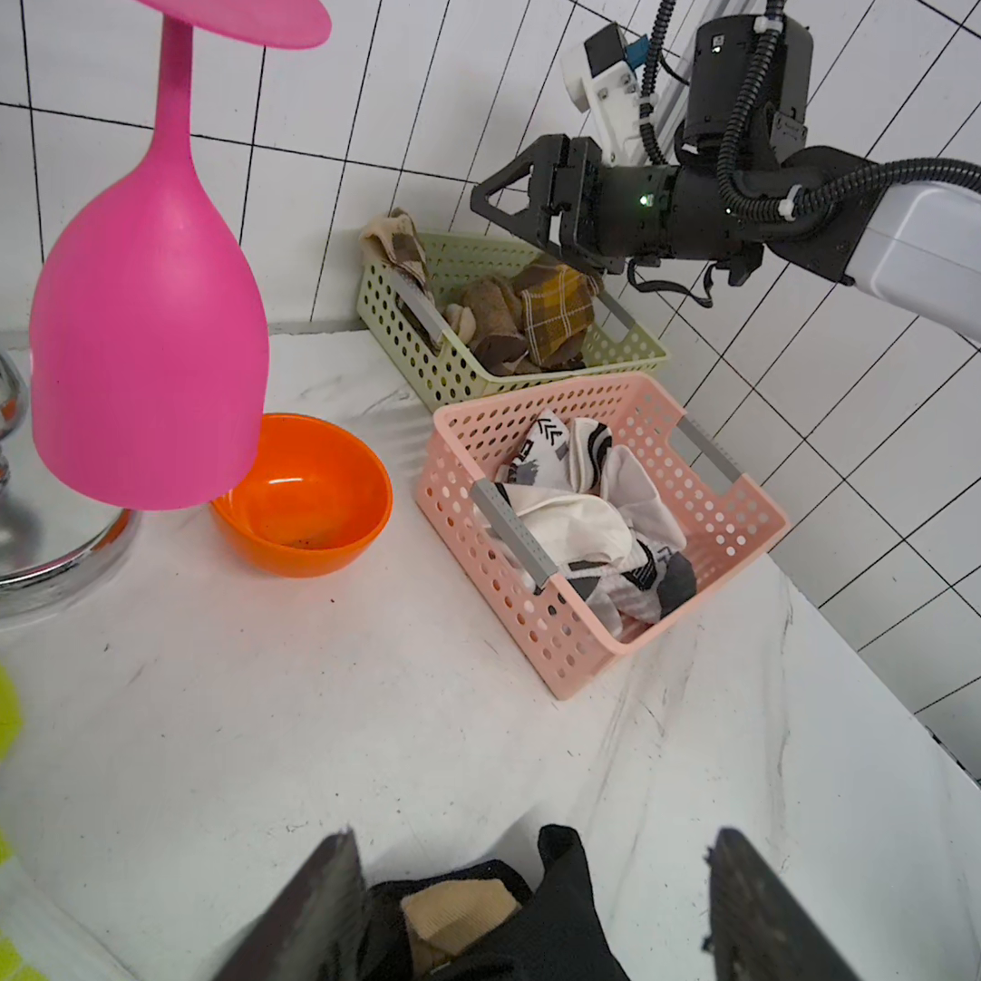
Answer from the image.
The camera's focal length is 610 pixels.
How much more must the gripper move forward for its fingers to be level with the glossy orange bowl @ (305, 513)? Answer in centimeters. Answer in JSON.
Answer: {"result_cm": 30.6}
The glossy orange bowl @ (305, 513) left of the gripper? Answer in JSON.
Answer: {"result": true}
